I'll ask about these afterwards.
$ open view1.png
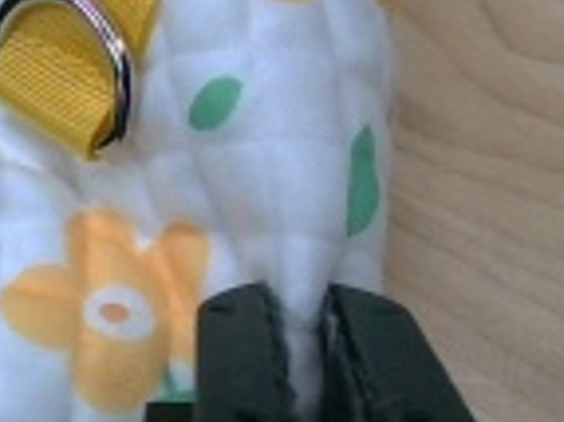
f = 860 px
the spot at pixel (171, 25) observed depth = 10 cm
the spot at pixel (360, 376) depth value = 8 cm
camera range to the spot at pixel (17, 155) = 11 cm
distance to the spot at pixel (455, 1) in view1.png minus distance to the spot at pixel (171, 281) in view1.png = 7 cm
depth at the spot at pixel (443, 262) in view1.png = 14 cm
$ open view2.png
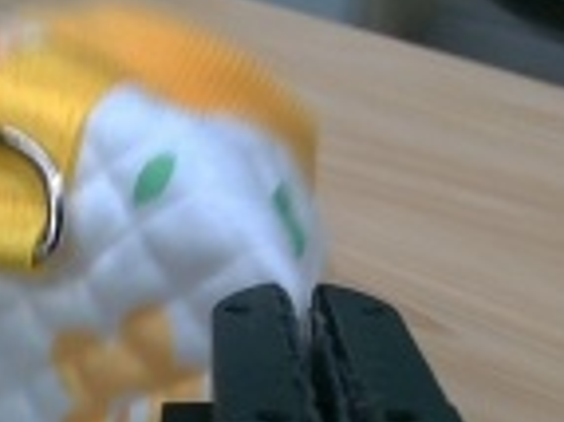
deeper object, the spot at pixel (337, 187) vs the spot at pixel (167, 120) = the spot at pixel (337, 187)
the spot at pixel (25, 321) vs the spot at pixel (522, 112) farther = the spot at pixel (522, 112)
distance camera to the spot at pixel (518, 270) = 32 cm
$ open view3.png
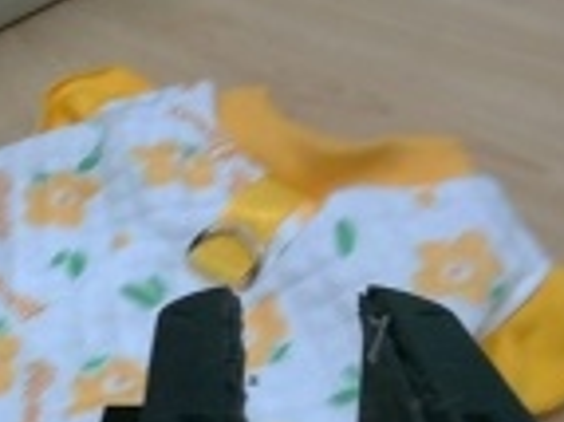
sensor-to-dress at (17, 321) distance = 26 cm
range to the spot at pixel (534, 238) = 32 cm
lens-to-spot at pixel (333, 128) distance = 37 cm
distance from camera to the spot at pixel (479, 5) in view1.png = 17 cm
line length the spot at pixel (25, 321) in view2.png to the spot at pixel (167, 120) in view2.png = 3 cm
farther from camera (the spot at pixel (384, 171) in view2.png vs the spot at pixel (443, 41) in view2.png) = the spot at pixel (443, 41) in view2.png
